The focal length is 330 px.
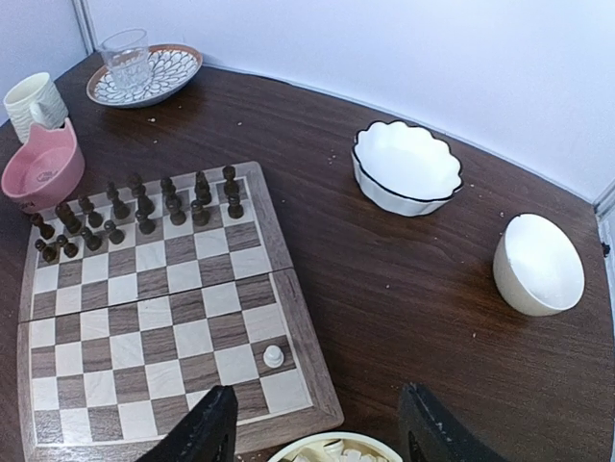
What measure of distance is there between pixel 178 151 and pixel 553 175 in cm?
62.1

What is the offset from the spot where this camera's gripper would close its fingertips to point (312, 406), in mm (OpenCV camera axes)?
(-1, 83, 134)

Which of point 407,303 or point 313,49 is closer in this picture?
point 407,303

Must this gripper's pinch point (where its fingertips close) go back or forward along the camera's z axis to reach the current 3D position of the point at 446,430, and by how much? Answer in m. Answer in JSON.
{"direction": "back", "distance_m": 0.029}

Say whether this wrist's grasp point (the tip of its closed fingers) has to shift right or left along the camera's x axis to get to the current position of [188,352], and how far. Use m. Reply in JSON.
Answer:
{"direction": "left", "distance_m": 0.101}

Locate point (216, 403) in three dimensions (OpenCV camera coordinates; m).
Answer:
(-0.027, 0.049, 0.080)

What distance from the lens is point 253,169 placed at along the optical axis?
35.8 centimetres

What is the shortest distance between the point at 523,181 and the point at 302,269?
0.39 m

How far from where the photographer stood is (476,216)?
38.9cm

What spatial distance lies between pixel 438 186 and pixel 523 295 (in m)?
0.17

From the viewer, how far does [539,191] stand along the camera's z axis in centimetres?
44.0

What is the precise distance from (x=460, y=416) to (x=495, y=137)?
43.8 centimetres

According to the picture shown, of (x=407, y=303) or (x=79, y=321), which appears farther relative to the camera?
(x=407, y=303)

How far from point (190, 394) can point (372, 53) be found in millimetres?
502

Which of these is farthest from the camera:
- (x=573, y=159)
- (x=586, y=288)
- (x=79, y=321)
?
(x=573, y=159)

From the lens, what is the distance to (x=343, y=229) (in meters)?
0.35

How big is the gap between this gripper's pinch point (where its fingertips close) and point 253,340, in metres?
0.17

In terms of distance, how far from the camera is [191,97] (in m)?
0.47

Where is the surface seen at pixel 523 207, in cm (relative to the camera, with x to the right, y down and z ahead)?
(31.2, -3.1, 41.2)

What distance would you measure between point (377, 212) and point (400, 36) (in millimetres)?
276

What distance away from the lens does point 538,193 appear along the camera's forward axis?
0.43 metres

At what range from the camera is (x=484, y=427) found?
24.0 centimetres

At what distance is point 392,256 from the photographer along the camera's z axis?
34.2 cm

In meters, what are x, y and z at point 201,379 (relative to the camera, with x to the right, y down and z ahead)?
(-0.087, 0.119, 0.228)

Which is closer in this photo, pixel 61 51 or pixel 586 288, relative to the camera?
pixel 586 288

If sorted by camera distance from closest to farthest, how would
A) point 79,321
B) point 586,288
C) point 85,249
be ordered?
point 79,321
point 85,249
point 586,288

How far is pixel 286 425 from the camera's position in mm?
216
